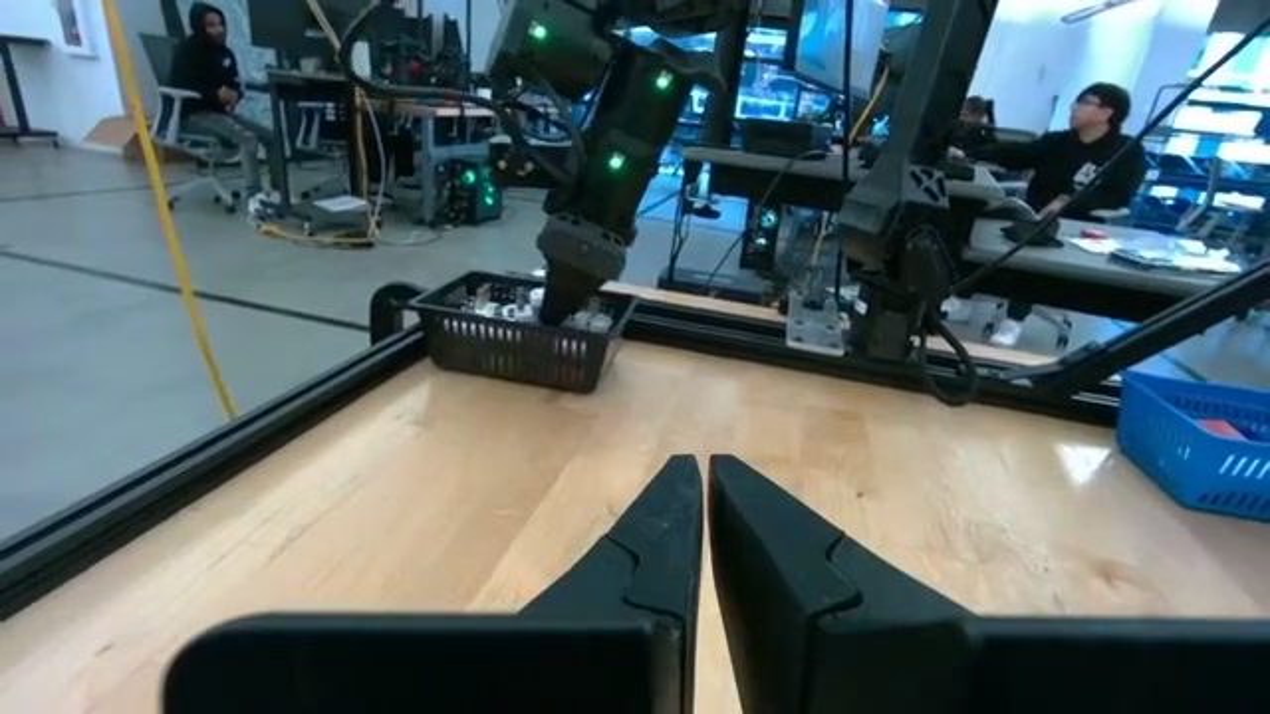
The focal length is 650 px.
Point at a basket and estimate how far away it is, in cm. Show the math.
Location: (558, 357)
Edge pixels: (419, 314), (617, 346)
Size in the image = √((617 − 419)² + (346 − 314)²) = 201 px
Physical size ≈ 14.9 cm
Depth = focal length × physical size / size in the image = 650 × 14.9 / 201 = 48.2 cm
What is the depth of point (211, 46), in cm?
361.2
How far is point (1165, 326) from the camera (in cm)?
49.2
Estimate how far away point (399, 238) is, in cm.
396.4
